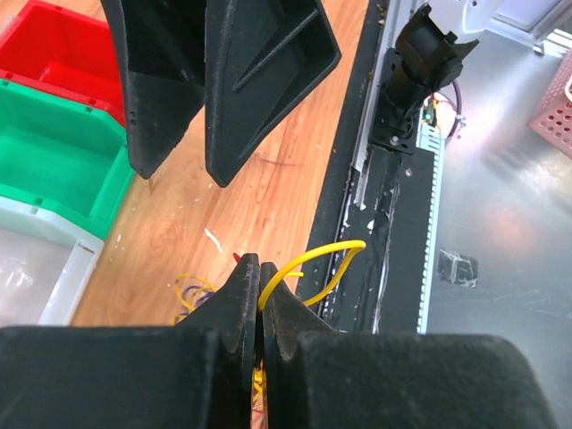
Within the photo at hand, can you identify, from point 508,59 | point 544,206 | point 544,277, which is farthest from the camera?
point 508,59

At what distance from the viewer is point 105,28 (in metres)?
0.442

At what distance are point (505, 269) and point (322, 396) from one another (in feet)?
1.939

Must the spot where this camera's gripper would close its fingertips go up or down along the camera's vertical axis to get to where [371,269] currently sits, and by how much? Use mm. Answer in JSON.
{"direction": "down", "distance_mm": 49}

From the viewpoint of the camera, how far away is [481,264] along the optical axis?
0.533m

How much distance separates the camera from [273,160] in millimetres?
518

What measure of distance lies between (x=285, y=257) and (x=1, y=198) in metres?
0.300

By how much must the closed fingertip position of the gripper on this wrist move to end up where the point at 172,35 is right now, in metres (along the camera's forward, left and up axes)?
(0.038, 0.045, 0.108)

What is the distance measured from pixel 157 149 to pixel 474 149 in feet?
1.844

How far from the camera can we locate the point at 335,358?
0.110 ft

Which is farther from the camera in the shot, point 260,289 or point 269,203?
point 269,203

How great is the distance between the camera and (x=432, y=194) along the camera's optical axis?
560 millimetres

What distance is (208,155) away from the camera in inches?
5.59

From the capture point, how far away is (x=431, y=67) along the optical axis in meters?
0.495

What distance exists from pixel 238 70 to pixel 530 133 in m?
0.675

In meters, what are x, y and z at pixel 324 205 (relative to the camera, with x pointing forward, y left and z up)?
(0.515, -0.050, 0.012)

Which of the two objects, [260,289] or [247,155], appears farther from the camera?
[247,155]

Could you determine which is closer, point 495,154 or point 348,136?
point 348,136

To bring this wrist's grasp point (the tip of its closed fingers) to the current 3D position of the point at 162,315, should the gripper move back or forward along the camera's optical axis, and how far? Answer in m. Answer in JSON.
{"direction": "forward", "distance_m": 0.257}

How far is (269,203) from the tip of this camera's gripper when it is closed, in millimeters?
344

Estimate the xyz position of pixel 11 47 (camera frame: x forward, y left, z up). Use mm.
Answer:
(407, 306, 186)

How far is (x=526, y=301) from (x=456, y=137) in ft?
0.847

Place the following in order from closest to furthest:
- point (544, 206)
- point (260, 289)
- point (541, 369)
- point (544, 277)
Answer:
point (260, 289), point (541, 369), point (544, 277), point (544, 206)

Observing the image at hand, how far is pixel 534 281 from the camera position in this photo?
0.544m

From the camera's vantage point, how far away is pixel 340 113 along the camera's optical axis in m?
0.580

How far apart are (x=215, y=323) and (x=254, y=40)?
4.38 inches

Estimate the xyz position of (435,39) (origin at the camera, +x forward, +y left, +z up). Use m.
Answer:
(0.477, -0.180, 0.211)
